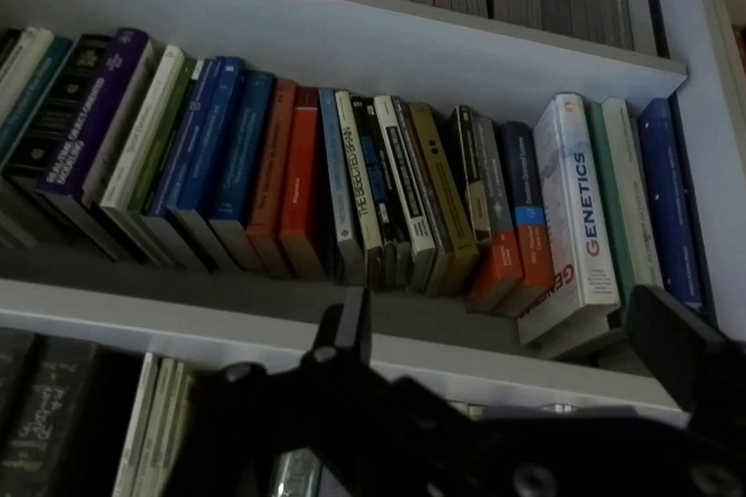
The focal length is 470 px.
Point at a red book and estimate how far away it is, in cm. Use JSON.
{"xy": [300, 230], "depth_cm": 54.8}
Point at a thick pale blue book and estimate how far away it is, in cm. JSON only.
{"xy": [11, 130], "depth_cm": 53.2}
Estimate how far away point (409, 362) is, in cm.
36.6
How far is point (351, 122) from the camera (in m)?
0.620
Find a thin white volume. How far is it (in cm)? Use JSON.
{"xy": [137, 426], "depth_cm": 40.5}
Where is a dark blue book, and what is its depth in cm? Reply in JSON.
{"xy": [668, 208], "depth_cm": 52.2}
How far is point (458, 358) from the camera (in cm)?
37.3
